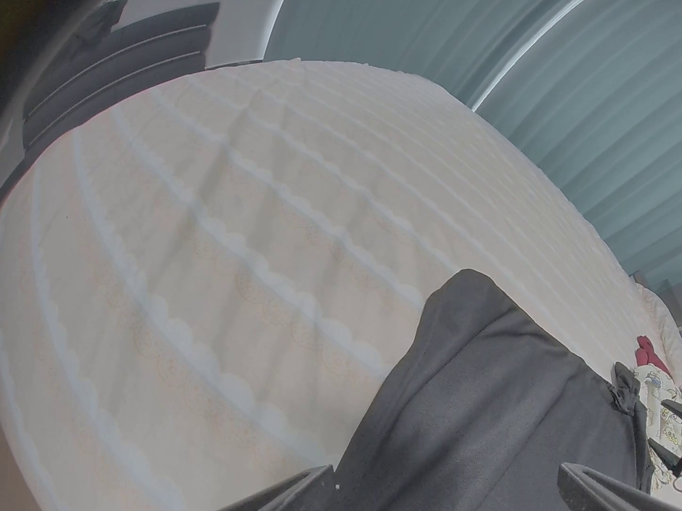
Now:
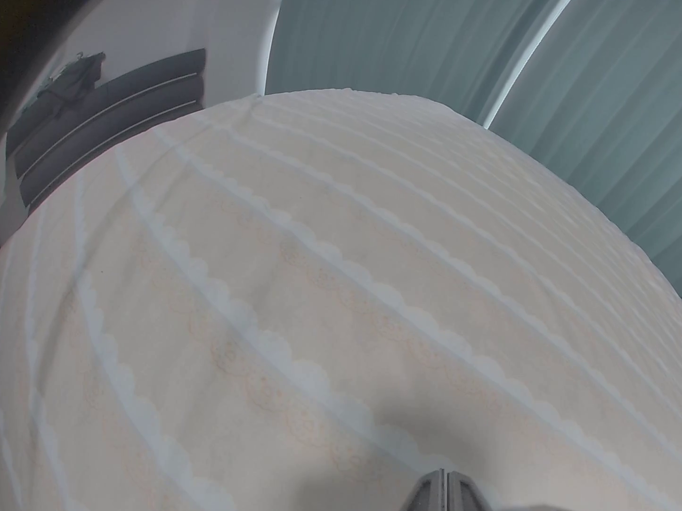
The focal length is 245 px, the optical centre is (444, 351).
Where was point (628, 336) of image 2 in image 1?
[563, 265]
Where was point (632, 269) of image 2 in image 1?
[578, 235]
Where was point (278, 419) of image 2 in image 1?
[394, 234]
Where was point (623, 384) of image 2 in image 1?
[555, 284]
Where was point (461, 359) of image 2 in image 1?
[466, 237]
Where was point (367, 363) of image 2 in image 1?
[427, 226]
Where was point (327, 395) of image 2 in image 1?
[413, 231]
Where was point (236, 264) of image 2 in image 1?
[355, 171]
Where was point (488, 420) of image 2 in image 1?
[479, 263]
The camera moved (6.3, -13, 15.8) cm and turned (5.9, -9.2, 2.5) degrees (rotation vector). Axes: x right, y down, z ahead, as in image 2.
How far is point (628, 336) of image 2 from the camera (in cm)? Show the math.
In image 1: (563, 265)
Lens distortion: too large to triangulate
Depth by eye ≈ 30.4 cm
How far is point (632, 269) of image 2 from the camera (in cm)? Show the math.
In image 1: (578, 235)
Lens distortion: too large to triangulate
Depth by eye ≈ 51.8 cm
